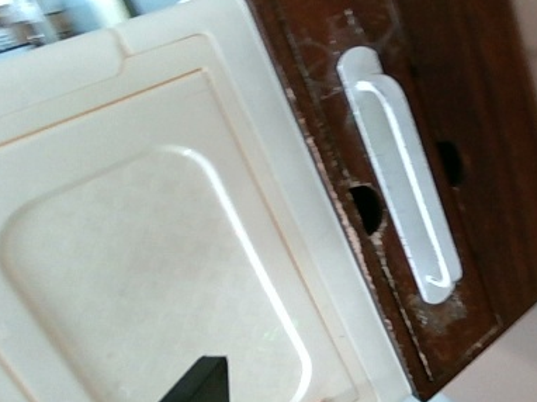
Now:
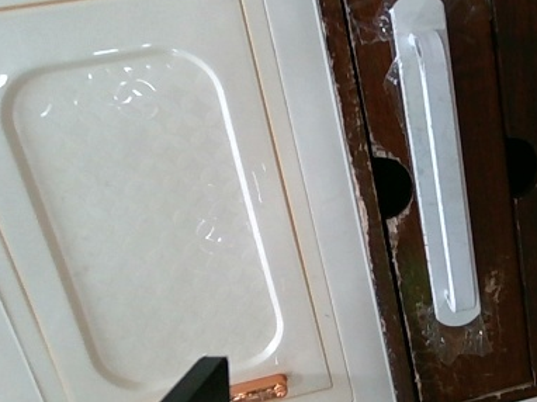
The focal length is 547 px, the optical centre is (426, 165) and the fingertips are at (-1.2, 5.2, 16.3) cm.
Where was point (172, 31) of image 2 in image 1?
[154, 130]
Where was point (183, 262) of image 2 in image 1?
[209, 340]
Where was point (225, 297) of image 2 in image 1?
[254, 357]
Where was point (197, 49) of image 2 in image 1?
[181, 140]
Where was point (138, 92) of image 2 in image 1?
[134, 194]
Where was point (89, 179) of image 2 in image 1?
[101, 294]
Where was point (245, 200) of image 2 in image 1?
[251, 261]
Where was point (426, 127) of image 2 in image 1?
[395, 149]
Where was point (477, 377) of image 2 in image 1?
[462, 337]
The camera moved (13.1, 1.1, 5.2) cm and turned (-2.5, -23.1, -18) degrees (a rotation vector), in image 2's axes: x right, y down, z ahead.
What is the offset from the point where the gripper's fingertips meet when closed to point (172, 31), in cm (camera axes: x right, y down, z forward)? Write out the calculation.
In image 1: (154, 130)
Lens distortion: small
With the camera's turn undone = (154, 130) rotated by (2.5, 23.1, 18) degrees = (415, 68)
Disparity in x = 415 - 172 = 243 px
Pixels from centre = 415 - 426 = -11 px
Depth = (focal length * move right - pixels from centre * move ahead) / disparity = (547 * 13.1 - (-11) * 5.2) / 243 = (7165.7 - (-57.2)) / 243 = 7222.9 / 243 = 29.7 cm
Right of the camera = (x - centre x) * depth / focal length = (172 - 426) * 29.7 / 547 = -13.8 cm
Down from the camera = (y - centre y) * depth / focal length = (31 - 165) * 29.7 / 547 = -7.3 cm
From the fingertips = (right, down, depth) - fingertips = (-13.8, -7.3, 29.7) - (-1.2, 5.2, 16.3) = (-12.6, -12.5, 13.4) cm
Between the fingers? no
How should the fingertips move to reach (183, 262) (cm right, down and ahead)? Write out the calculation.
In image 1: (209, 340)
Lens distortion: small
With the camera's turn undone = (209, 340) rotated by (2.5, 23.1, 18) degrees = (403, 265)
Disparity in x = 403 - 183 = 220 px
Pixels from centre = 403 - 426 = -23 px
Depth = (focal length * move right - pixels from centre * move ahead) / disparity = (547 * 13.1 - (-23) * 5.2) / 220 = (7165.7 - (-119.6)) / 220 = 7285.3 / 220 = 33.1 cm
Right of the camera = (x - centre x) * depth / focal length = (183 - 426) * 33.1 / 547 = -14.7 cm
Down from the camera = (y - centre y) * depth / focal length = (262 - 165) * 33.1 / 547 = 5.9 cm
From the fingertips = (right, down, depth) - fingertips = (-14.7, 5.9, 33.1) - (-1.2, 5.2, 16.3) = (-13.5, 0.7, 16.8) cm
Between the fingers? no
